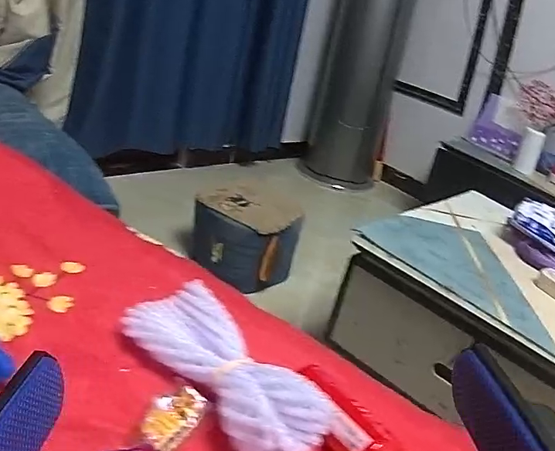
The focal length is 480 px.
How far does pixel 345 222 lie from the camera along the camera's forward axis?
2.085 m

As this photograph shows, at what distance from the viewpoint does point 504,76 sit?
2.084 meters

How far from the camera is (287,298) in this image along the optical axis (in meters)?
1.453

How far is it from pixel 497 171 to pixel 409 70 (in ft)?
2.992

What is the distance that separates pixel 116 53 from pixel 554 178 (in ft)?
6.382

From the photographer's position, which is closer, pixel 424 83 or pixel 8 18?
pixel 8 18

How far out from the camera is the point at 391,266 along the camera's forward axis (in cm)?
87.2

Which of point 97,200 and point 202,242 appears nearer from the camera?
point 97,200

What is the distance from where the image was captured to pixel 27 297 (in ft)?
1.027

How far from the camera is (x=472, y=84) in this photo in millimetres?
2216

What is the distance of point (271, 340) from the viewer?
344mm

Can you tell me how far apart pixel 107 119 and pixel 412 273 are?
1.448 metres

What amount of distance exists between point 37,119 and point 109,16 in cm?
77.8

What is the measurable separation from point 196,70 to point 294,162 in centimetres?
86.9

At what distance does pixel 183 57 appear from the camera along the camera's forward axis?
189.1cm

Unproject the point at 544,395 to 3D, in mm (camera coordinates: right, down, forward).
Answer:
(463, 290, 688)

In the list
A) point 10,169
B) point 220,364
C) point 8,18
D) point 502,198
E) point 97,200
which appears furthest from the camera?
point 502,198

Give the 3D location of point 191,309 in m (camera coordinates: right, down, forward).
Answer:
(-0.058, 0.056, 0.313)

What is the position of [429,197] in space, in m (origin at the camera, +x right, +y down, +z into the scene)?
(0.683, -0.127, 2.063)

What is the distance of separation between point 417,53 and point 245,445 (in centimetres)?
250.3

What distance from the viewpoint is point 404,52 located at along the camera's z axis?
90.57 inches

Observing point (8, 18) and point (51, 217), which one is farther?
point (8, 18)

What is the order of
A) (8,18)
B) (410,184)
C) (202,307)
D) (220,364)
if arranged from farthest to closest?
(410,184), (8,18), (202,307), (220,364)
